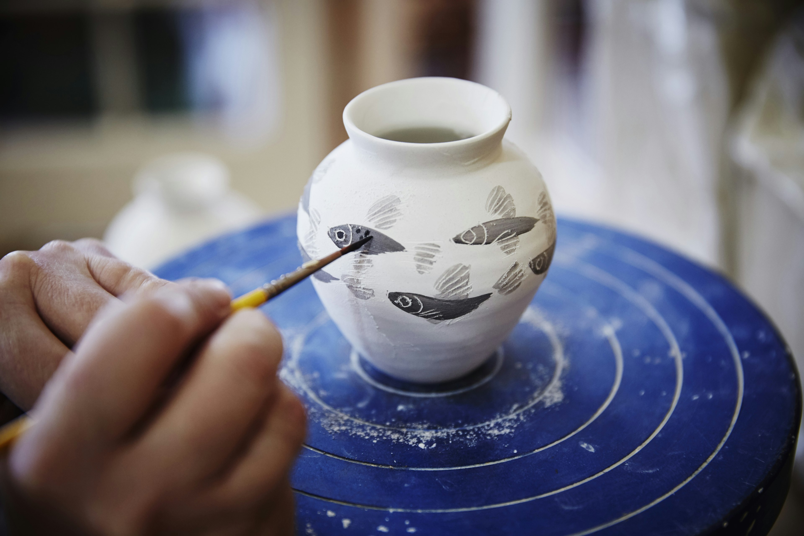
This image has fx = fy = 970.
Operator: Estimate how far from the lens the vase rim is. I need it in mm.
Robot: 386 mm
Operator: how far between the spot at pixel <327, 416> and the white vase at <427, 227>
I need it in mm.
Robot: 85 mm
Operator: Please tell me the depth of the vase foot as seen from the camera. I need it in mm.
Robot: 389 mm
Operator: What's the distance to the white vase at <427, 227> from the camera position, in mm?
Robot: 341 mm
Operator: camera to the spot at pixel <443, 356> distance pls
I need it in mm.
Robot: 369 mm
